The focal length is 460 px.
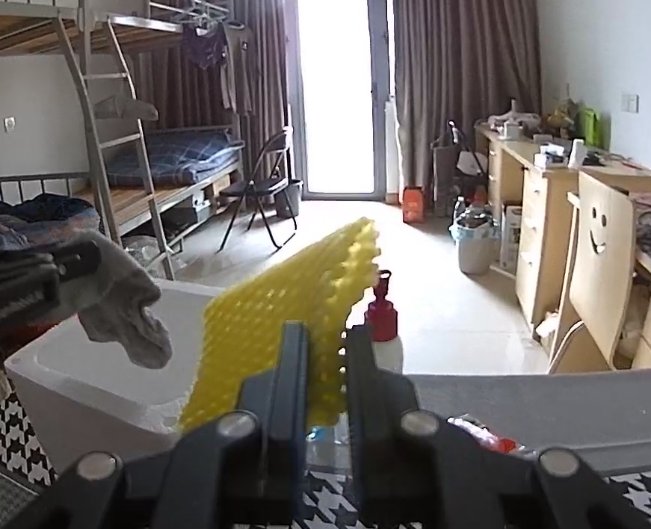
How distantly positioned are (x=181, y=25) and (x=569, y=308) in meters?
2.628

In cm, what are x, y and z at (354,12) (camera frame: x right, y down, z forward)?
(24.6, -208.6, 339.7)

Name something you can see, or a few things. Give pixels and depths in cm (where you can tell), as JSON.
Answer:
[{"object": "yellow foam mesh sleeve", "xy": [279, 315]}, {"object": "white foam box", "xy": [78, 375]}, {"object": "grey board", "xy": [586, 397], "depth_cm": 44.8}, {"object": "grey sock", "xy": [134, 315], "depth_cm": 27.0}]

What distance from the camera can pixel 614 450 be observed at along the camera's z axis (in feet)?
1.204

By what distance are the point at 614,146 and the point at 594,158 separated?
0.394 m

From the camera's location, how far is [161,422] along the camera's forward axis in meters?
0.239

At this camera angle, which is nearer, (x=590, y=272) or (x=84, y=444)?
(x=84, y=444)

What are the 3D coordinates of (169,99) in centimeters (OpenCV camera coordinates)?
(-140.6, -145.0, 374.5)

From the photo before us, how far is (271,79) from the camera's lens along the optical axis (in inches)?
138.46

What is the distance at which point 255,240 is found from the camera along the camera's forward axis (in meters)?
3.150

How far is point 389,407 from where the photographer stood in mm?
88

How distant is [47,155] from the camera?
2.667m

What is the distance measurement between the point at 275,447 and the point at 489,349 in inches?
75.99

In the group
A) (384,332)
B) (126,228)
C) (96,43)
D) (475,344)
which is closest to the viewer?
(384,332)

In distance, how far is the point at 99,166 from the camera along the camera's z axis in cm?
166.8

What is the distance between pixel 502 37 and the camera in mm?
3124

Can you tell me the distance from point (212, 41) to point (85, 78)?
1.292 m

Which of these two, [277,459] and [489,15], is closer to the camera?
[277,459]
